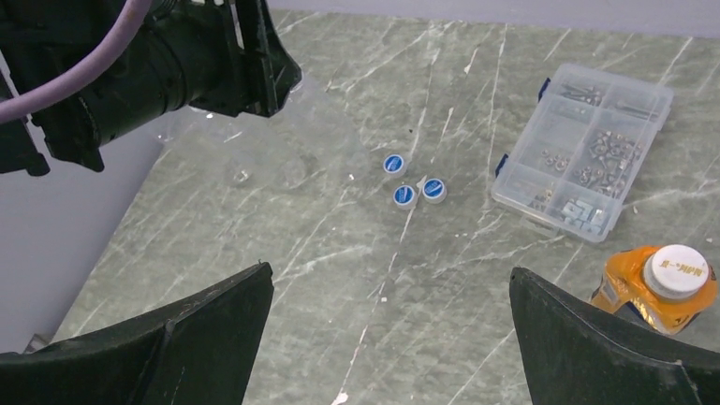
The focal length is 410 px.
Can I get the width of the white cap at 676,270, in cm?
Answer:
3.4 centimeters.
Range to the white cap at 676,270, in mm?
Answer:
239 millimeters.
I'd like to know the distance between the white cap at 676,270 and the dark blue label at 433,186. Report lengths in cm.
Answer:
33.0 centimeters.
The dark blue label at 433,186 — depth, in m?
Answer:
0.536 meters.
